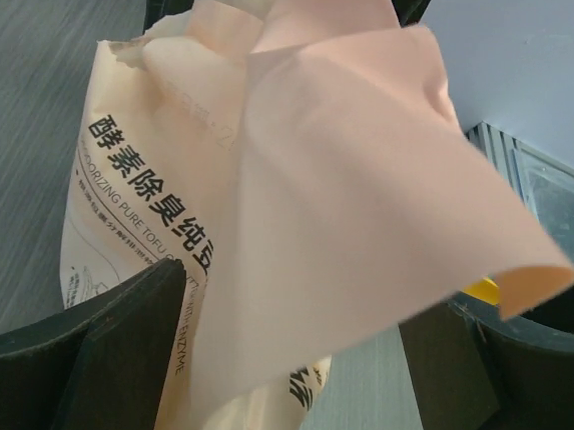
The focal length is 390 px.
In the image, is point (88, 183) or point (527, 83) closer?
point (88, 183)

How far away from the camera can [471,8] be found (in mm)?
479

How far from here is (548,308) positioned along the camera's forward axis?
17.59 inches

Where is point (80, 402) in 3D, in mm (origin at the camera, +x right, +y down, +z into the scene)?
(-41, 37, 77)

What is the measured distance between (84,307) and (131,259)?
0.07m

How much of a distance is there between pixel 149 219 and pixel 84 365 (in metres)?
0.08

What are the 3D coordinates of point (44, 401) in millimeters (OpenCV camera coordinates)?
(-41, 32, 67)

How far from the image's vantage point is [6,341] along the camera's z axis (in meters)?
0.07

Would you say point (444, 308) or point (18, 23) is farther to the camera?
point (18, 23)

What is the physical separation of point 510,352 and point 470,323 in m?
0.02

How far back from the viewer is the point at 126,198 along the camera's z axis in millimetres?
156

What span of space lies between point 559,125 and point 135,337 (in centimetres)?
72.6

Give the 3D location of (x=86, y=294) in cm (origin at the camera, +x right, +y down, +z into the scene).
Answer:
(-8.9, 3.5, 17.6)

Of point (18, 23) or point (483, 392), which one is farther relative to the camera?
point (18, 23)

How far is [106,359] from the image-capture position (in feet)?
0.29

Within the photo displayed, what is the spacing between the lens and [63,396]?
0.07 m

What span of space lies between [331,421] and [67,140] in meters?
0.32

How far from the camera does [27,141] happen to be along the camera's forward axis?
316 millimetres

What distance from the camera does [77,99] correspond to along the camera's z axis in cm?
35.0

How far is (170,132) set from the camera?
159 mm

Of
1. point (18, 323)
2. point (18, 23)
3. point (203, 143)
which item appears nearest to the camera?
point (203, 143)

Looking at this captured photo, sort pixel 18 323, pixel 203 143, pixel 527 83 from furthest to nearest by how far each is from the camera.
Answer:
pixel 527 83 → pixel 18 323 → pixel 203 143

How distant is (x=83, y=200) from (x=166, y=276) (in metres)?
0.06
